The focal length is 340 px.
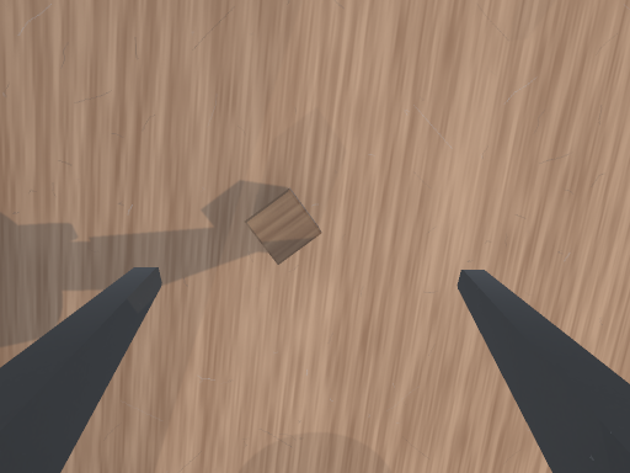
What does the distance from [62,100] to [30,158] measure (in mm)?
30

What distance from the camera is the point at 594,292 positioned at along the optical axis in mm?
178

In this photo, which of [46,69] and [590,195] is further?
[590,195]

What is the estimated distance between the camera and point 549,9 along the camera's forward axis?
15.5 centimetres

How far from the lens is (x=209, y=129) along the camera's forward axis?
0.15 metres

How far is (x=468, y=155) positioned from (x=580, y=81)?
63 mm

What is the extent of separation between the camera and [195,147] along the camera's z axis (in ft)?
0.51

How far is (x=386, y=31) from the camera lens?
15.3 centimetres

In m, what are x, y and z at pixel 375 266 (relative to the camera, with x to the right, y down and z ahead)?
(0.031, 0.015, 0.169)

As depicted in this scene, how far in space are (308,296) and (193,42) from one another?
0.420 feet

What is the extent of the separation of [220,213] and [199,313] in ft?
0.17

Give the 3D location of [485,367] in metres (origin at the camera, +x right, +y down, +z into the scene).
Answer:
(0.092, 0.071, 0.181)

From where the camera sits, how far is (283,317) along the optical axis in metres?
0.17

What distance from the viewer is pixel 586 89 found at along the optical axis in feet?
0.53

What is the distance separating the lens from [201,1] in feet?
0.48

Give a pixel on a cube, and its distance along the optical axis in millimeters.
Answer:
[283,226], 140 millimeters

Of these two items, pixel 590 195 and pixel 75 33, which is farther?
pixel 590 195
